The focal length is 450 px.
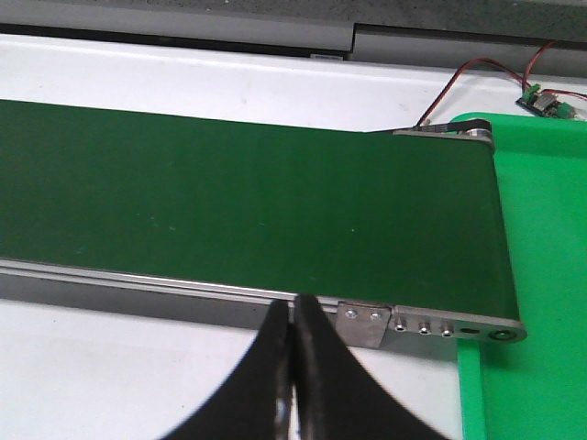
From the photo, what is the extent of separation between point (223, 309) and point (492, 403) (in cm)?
19.6

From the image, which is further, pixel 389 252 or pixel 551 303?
pixel 551 303

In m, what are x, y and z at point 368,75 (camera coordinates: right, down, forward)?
(0.089, -0.154, 0.521)

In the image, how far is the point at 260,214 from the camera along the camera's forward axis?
32.4cm

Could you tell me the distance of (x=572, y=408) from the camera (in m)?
0.31

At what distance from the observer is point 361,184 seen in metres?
0.34

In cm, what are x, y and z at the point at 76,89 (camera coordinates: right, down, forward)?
(-23.9, -13.4, 50.8)

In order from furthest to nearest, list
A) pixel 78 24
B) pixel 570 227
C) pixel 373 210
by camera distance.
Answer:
pixel 78 24 > pixel 570 227 > pixel 373 210

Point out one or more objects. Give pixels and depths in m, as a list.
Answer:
- green tray [541,276]: 0.366 m
- small wired circuit board [546,103]: 0.477 m
- belt [230,183]: 0.340 m

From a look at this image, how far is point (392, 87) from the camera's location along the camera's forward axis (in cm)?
50.8

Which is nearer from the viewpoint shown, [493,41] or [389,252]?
[389,252]

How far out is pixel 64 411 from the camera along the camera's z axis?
0.31m

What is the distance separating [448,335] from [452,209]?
90mm

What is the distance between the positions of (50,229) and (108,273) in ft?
0.19

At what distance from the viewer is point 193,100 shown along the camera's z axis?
49.7 cm

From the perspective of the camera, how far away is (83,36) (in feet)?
1.85

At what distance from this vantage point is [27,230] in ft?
1.03

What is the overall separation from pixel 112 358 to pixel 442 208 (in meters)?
0.26
